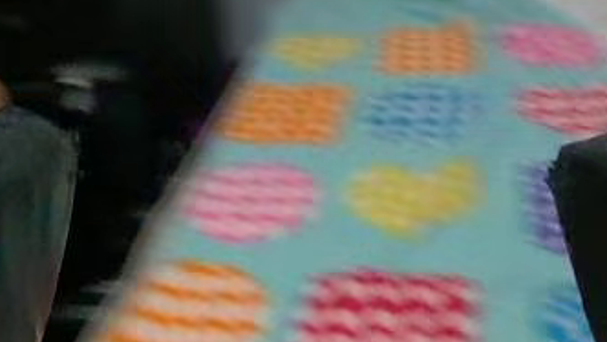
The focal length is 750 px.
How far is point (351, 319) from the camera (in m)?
0.548
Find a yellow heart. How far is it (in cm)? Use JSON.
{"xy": [403, 200], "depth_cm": 67.4}
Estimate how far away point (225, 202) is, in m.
0.705
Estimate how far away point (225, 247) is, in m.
0.642
